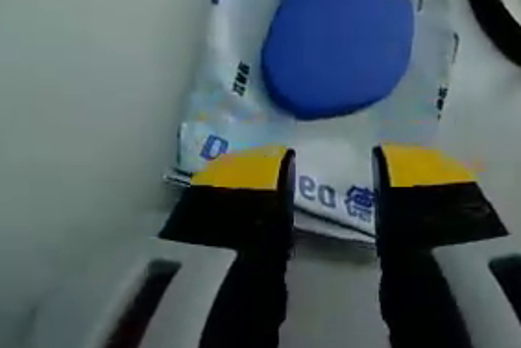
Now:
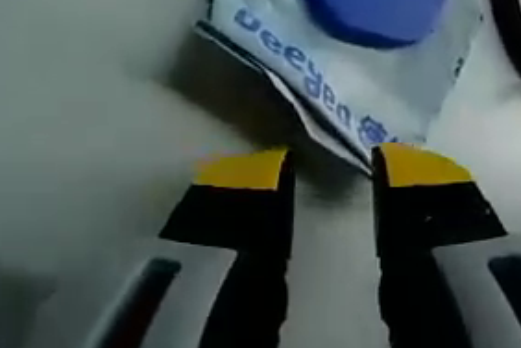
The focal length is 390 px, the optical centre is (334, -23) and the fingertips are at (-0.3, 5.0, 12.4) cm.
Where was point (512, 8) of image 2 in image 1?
[492, 0]
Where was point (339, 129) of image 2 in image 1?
[324, 213]
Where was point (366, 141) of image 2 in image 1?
[355, 208]
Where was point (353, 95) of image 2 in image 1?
[333, 170]
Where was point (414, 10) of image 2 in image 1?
[381, 58]
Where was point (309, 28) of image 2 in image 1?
[277, 124]
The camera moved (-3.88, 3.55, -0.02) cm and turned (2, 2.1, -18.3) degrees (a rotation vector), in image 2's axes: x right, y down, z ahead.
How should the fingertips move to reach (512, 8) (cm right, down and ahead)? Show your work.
In image 1: (492, 0)
Lens distortion: too large to triangulate
Depth by eye ≈ 24.8 cm
Right of the camera ≈ 12.2 cm
Down from the camera ≈ 2.1 cm
Offset = (right, down, depth) - fingertips = (12.2, 2.1, 24.8) - (-0.3, 5.0, 12.4) = (12.5, -2.9, 12.4) cm
Between the fingers? no
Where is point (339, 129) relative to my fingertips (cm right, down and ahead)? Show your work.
In image 1: (324, 213)
Lens distortion: too large to triangulate
Depth by eye ≈ 12.4 cm
Right of the camera ≈ 0.2 cm
Down from the camera ≈ 5.1 cm
Offset = (right, down, depth) - fingertips = (0.2, 5.1, 12.4) - (-0.3, 5.0, 12.4) = (0.5, 0.1, 0.0) cm
Between the fingers? yes
